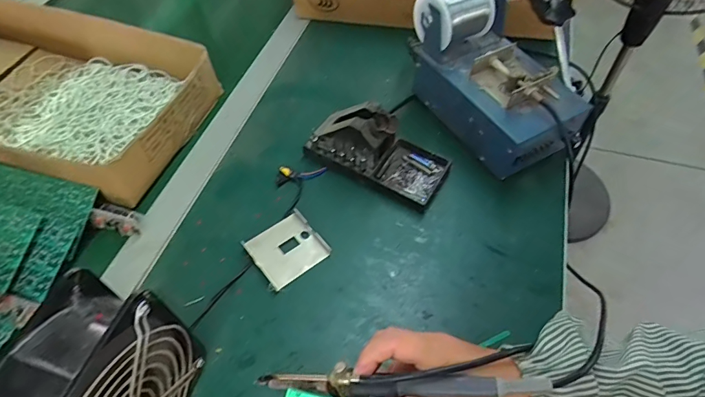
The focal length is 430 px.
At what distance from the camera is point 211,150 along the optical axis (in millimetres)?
535

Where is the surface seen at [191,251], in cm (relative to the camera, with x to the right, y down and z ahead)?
(-16.9, 5.5, 44.8)

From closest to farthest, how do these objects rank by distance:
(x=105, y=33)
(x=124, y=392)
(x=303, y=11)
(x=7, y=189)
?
(x=124, y=392)
(x=7, y=189)
(x=105, y=33)
(x=303, y=11)

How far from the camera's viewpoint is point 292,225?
46.1cm

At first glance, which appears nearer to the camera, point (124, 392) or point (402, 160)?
point (124, 392)

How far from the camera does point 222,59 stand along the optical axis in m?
1.447

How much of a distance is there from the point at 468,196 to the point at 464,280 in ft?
0.347

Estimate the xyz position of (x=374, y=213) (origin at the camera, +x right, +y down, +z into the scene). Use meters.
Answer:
(0.025, 0.016, 0.482)

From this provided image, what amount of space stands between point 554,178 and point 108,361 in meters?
0.484

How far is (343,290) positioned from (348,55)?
38.5 cm

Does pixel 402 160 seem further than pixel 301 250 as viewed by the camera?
Yes

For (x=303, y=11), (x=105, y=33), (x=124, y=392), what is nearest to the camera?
(x=124, y=392)

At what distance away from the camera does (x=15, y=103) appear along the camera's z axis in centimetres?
59.3

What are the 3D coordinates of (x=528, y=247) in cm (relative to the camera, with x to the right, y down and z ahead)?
(19.1, 5.4, 46.4)

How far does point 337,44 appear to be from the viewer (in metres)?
0.672

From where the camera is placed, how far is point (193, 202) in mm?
489

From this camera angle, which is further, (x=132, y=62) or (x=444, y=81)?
(x=132, y=62)

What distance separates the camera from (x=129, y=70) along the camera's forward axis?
0.612 meters

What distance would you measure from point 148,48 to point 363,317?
477 millimetres

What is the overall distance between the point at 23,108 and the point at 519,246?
2.152 feet

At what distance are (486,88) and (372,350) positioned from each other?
34.5 cm

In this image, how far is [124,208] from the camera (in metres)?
0.488

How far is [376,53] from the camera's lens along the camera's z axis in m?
0.639
